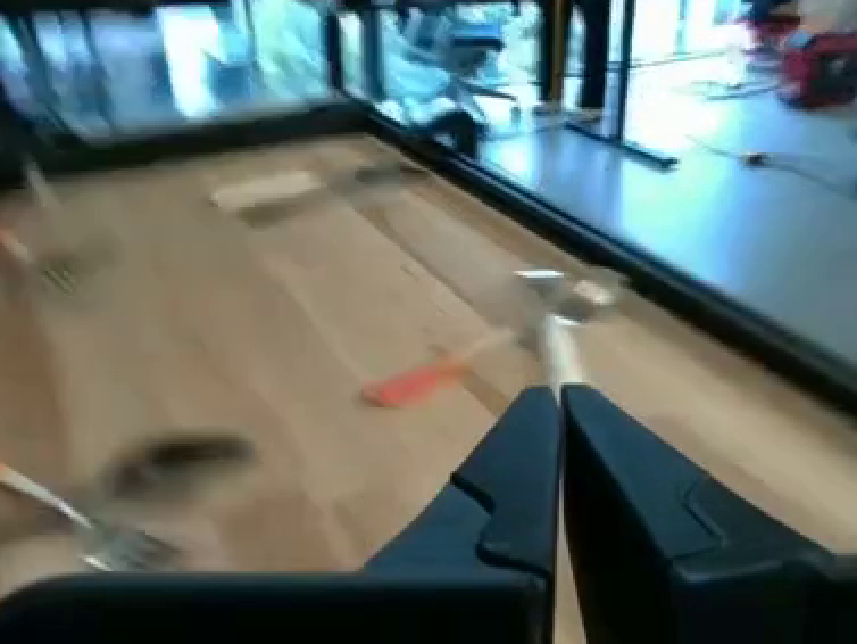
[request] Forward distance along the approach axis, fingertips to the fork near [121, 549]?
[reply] 13.3 cm
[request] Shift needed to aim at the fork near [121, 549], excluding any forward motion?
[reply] left: 15.1 cm; down: 13.6 cm
